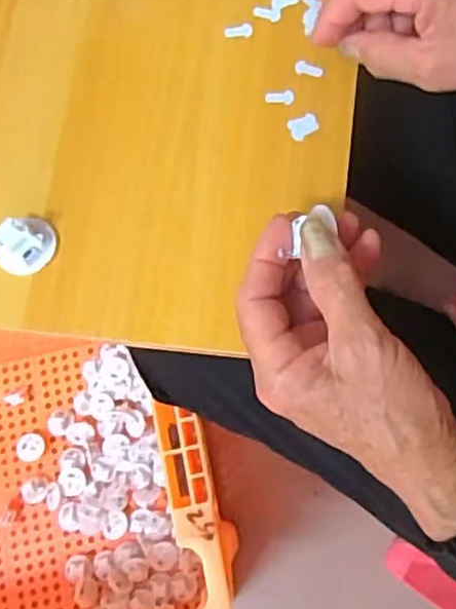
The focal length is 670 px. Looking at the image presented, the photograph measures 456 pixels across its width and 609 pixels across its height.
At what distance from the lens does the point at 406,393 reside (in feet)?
0.92

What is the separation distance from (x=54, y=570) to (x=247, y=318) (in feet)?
2.10

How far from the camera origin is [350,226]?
0.33m

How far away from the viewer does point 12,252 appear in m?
0.38

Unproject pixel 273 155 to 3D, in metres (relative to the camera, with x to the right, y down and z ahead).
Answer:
(0.028, -0.086, 0.385)

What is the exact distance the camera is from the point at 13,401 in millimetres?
878

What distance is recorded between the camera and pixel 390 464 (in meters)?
0.28

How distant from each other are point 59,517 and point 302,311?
23.89 inches

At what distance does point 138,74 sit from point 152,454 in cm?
52.7

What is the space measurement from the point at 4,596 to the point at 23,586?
0.02 metres

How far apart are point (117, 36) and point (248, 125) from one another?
0.10 metres

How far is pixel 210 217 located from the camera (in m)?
0.38

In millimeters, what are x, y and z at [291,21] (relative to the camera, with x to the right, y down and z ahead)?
(39, -171, 402)

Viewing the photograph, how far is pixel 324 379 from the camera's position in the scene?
290 mm

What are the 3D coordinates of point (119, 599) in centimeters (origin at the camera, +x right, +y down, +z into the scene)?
(-12.1, 33.9, 79.6)

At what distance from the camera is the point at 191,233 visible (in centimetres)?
37.6

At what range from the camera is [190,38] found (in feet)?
1.36
